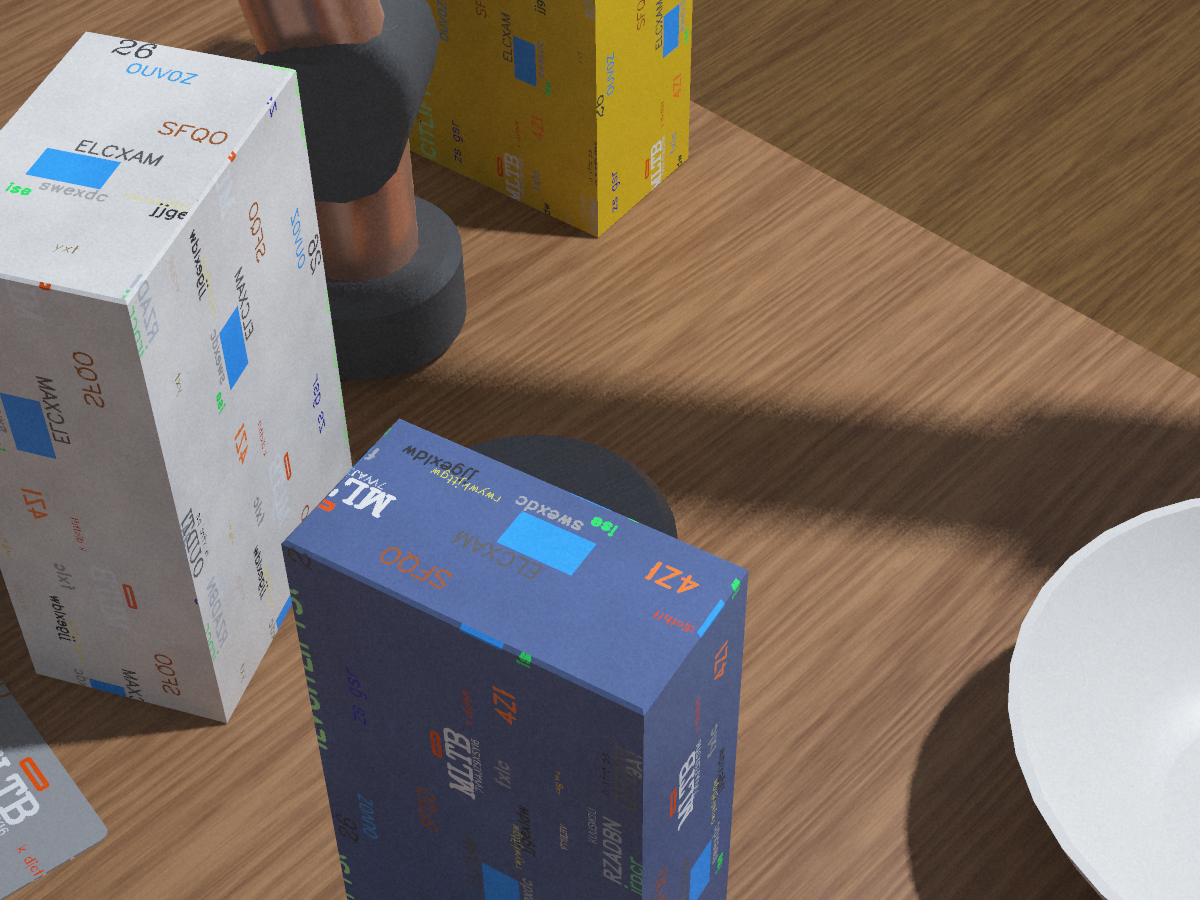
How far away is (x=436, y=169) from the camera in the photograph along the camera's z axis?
2.462 feet

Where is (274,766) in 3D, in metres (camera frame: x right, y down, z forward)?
(-0.092, 0.089, 0.561)

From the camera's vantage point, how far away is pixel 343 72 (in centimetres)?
58.3

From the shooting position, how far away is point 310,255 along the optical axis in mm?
557

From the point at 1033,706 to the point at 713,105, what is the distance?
1534 millimetres

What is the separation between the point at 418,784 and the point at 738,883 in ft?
0.48

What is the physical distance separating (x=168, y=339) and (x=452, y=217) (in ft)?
0.86

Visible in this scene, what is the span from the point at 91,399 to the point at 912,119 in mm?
1593

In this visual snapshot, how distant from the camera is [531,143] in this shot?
0.71m

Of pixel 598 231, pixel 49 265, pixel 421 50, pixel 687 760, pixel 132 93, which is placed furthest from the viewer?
pixel 598 231

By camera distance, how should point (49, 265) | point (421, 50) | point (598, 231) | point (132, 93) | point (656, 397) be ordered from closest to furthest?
1. point (49, 265)
2. point (132, 93)
3. point (421, 50)
4. point (656, 397)
5. point (598, 231)

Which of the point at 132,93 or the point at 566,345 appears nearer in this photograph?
the point at 132,93

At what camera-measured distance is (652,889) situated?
0.40 metres

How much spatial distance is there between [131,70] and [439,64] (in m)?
0.21

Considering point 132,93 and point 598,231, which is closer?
point 132,93

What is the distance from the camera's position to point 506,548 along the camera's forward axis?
1.246 feet

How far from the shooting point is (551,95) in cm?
69.0

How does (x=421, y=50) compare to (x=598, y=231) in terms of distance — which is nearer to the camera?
(x=421, y=50)

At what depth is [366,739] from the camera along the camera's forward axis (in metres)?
0.41

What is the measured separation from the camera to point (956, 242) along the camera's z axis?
185.1cm

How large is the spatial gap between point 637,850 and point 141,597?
0.675 ft

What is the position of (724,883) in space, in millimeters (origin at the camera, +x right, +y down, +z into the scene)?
(28, 98, 452)

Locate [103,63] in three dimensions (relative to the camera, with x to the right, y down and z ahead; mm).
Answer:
(-130, -101, 522)
